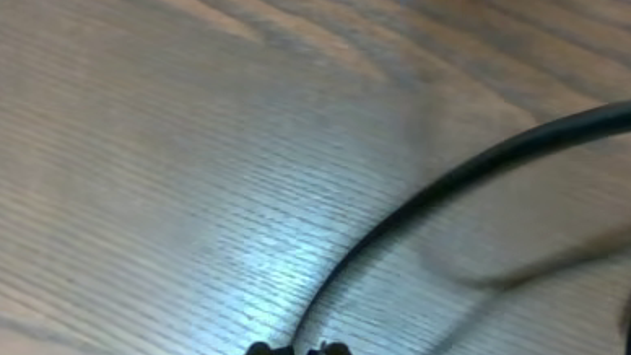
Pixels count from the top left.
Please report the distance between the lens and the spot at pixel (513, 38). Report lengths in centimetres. 22.6 cm.
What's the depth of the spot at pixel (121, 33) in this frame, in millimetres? 251 mm.
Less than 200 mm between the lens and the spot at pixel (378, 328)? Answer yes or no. No.
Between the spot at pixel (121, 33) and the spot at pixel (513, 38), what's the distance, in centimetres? 17.9 cm.
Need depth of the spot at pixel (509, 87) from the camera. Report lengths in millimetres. 229 mm.
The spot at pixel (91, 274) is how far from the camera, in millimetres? 276 mm.
